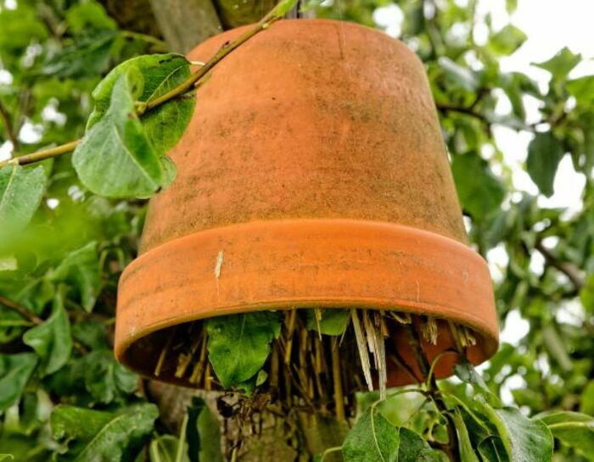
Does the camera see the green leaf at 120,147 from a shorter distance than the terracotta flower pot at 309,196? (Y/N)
Y

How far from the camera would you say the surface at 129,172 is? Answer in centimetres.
Close to 45.5 centimetres.

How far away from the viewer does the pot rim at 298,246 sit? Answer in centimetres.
Looks like 51.6 centimetres.

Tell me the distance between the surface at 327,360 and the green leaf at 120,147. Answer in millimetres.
Estimated: 219 millimetres.

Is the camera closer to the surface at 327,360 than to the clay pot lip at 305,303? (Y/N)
N

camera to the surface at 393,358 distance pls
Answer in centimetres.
Approximately 64.0 centimetres.

